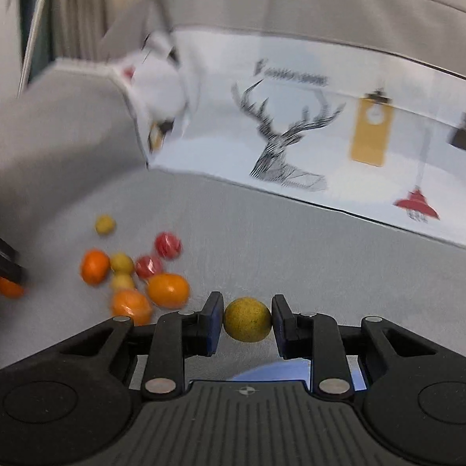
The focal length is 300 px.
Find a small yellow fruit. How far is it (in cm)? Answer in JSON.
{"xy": [247, 316], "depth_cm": 12.6}
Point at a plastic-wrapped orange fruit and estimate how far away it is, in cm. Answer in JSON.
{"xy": [96, 262], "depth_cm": 28.1}
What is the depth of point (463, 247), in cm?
35.5
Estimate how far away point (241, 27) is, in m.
0.440
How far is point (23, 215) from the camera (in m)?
0.284
